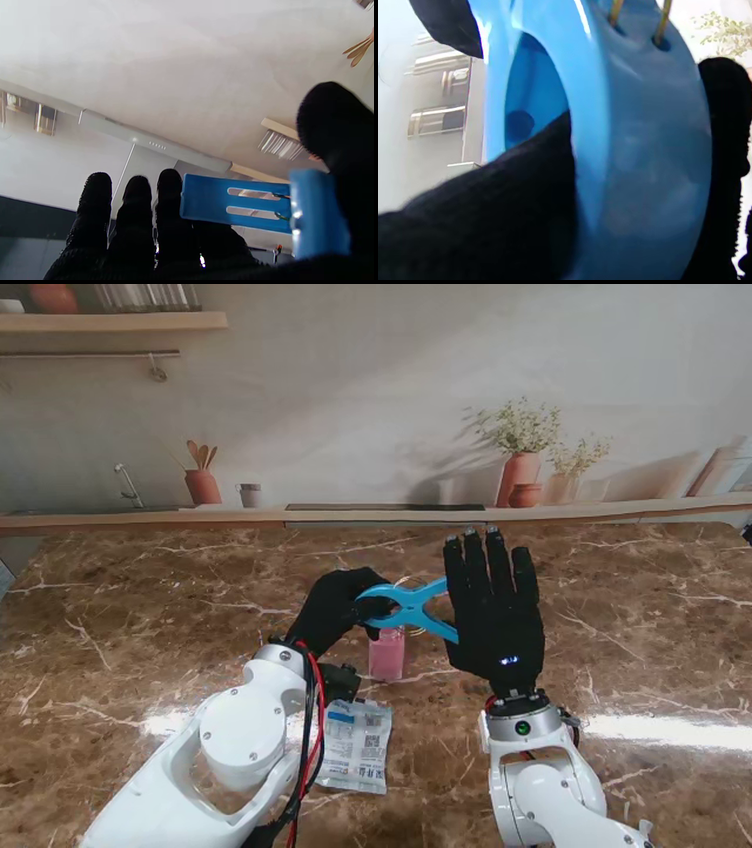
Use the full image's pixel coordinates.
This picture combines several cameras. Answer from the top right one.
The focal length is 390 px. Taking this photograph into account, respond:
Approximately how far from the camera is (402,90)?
878 millimetres

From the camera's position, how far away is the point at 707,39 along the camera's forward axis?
0.75 metres

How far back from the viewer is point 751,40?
0.72 meters

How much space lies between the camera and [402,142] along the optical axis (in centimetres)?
82.4

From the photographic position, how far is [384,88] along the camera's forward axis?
89.7cm

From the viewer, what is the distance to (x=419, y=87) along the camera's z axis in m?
0.87

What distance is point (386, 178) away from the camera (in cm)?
80.2

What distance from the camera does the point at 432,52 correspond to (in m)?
0.90

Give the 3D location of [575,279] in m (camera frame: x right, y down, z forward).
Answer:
(0.003, 0.031, 0.086)
